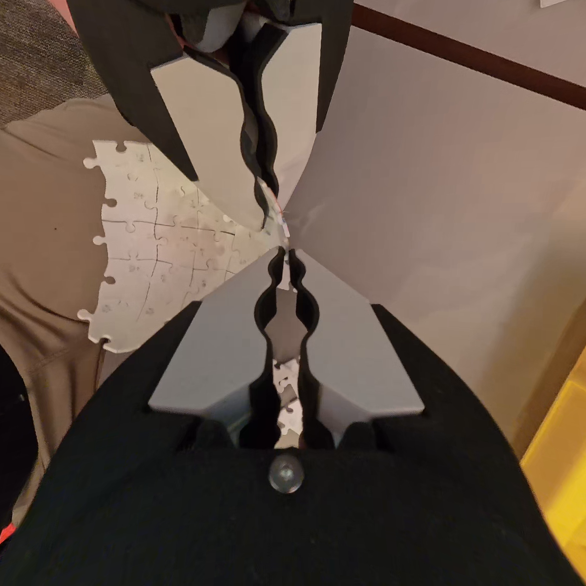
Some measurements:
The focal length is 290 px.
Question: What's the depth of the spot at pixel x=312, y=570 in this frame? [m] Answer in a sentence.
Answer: Looking through the camera, the spot at pixel x=312, y=570 is about 0.042 m away.

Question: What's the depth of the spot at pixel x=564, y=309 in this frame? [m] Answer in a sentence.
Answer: Looking through the camera, the spot at pixel x=564, y=309 is about 0.170 m away.

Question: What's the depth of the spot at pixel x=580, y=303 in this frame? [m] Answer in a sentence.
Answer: Looking through the camera, the spot at pixel x=580, y=303 is about 0.167 m away.

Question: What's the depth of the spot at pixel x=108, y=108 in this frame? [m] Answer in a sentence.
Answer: Looking through the camera, the spot at pixel x=108, y=108 is about 0.256 m away.

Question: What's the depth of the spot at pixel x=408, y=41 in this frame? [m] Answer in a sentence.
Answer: Looking through the camera, the spot at pixel x=408, y=41 is about 0.153 m away.

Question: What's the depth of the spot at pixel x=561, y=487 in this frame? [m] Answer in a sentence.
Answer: Looking through the camera, the spot at pixel x=561, y=487 is about 0.149 m away.

